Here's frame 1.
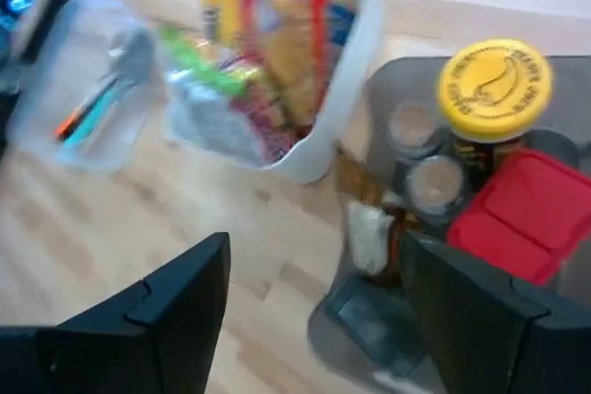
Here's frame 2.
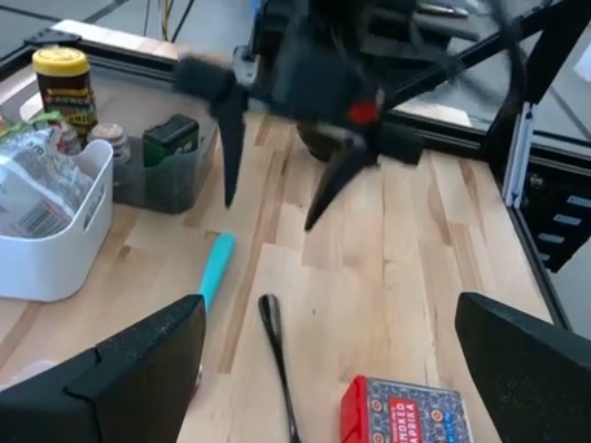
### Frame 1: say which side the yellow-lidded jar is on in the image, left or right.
right

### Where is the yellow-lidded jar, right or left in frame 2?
left

